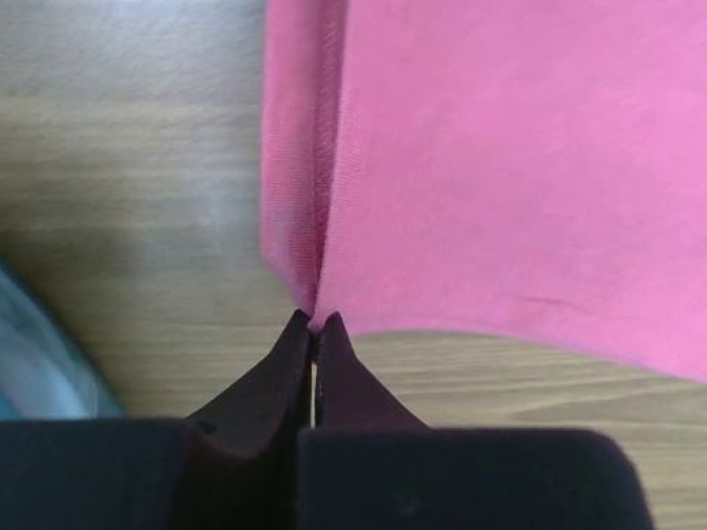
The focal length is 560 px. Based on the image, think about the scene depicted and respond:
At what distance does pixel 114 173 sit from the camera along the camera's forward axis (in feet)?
0.56

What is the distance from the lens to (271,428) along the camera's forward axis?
0.07 metres

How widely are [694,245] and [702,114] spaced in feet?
0.15

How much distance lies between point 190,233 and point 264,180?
0.03 m

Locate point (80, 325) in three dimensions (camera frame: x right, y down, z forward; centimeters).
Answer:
(-9.6, 2.1, 19.1)

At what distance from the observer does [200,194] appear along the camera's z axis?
0.572 feet

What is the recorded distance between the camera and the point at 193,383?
205 millimetres

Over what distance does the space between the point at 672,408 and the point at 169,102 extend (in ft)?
0.72

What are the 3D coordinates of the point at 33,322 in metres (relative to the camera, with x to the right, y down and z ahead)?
(-0.098, 0.018, 0.167)

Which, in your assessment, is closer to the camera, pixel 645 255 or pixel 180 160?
pixel 180 160

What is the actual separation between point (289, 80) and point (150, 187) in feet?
0.18

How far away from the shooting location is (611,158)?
17.6 cm

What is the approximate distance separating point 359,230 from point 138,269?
0.07 m

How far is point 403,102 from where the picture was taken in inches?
6.48

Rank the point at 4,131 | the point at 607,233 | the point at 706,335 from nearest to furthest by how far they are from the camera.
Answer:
1. the point at 4,131
2. the point at 607,233
3. the point at 706,335

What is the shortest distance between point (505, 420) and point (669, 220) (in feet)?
0.31

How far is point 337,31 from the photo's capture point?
0.16 meters

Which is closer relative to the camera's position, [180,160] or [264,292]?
[180,160]

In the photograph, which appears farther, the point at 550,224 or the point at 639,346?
the point at 639,346

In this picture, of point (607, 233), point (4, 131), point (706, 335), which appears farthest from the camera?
point (706, 335)

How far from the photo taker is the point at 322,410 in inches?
3.28

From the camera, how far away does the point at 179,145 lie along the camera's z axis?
16.8 cm

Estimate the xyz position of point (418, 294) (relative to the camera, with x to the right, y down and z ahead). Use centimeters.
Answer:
(2.2, 1.0, 19.2)
